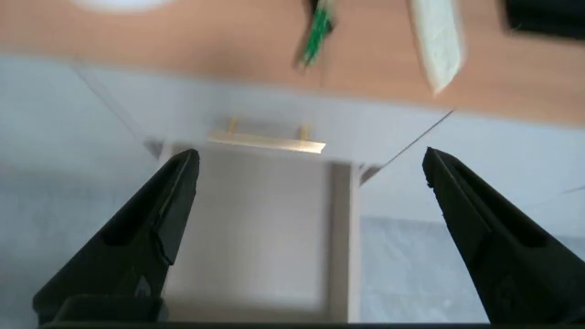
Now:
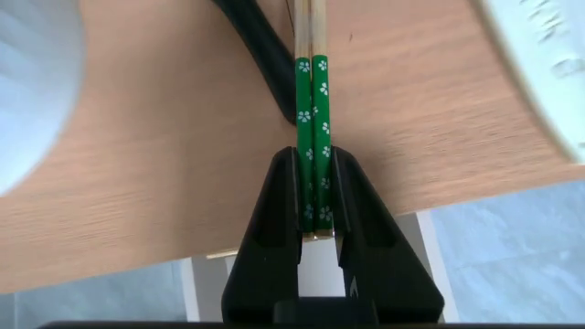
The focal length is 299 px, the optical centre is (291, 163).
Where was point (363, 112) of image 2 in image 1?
[346, 56]
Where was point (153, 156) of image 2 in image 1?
[213, 35]
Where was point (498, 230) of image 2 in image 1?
[404, 269]
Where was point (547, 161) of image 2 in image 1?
[433, 113]
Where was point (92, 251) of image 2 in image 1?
[153, 72]
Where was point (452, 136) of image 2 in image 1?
[389, 84]
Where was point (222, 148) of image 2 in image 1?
[259, 46]
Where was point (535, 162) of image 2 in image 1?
[427, 111]
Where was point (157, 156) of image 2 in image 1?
[216, 36]
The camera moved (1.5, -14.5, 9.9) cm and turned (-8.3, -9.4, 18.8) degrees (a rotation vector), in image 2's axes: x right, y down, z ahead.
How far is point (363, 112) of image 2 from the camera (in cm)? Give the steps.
Same point in image 1: (346, 56)
Lens distortion: small
Corrected for the turn = (346, 56) rotated by (8.3, 9.4, -18.8) degrees = (354, -23)
Disparity in y = -23 - 112 = -135 px
Pixels from centre = -23 - 163 = -186 px
Depth = (focal length * move down - pixels from centre * move ahead) / disparity = (299 * (-14.5) - (-186) * 9.9) / (-135) = (-4335.5 - (-1841.4)) / (-135) = -2494.1 / (-135) = 18.5 cm
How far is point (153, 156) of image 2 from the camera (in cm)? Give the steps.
Same point in image 1: (213, 35)
Lens distortion: small
Corrected for the turn = (213, 35) rotated by (8.3, 9.4, -18.8) degrees = (215, 13)
Disparity in y = 13 - 156 = -143 px
Pixels from centre = 13 - 163 = -150 px
Depth = (focal length * move down - pixels from centre * move ahead) / disparity = (299 * (-14.5) - (-150) * 9.9) / (-143) = (-4335.5 - (-1485)) / (-143) = -2850.5 / (-143) = 19.9 cm
